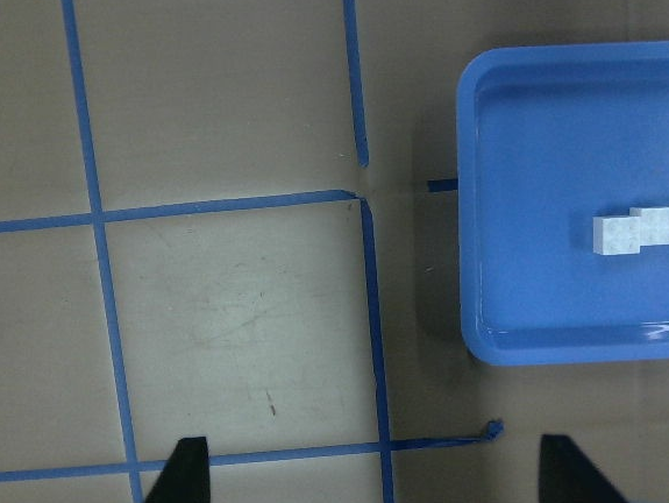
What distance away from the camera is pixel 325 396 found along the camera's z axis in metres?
0.505

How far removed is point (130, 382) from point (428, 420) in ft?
0.923

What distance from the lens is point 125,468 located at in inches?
20.30

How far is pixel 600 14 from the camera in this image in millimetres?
460

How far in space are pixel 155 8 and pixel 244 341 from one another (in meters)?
0.304

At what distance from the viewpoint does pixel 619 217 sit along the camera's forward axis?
1.521ft

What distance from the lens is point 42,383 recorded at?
506 mm

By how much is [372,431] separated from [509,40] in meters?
0.374

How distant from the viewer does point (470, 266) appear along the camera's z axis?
458 millimetres

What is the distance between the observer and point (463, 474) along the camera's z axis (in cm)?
51.4

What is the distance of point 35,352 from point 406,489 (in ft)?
1.221

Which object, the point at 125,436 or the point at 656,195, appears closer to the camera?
the point at 656,195

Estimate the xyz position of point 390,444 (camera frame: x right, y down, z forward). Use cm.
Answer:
(5.3, 18.2, 51.0)

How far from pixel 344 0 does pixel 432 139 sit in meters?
0.141

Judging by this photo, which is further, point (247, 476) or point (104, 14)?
point (247, 476)

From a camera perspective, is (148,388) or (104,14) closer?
(104,14)

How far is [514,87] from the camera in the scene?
466 mm

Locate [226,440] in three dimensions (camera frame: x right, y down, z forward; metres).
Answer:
(-0.102, 0.179, 0.512)

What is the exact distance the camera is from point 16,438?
51.3 centimetres

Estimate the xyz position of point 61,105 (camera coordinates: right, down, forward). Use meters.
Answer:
(-0.241, -0.129, 0.473)

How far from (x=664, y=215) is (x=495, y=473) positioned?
280 mm
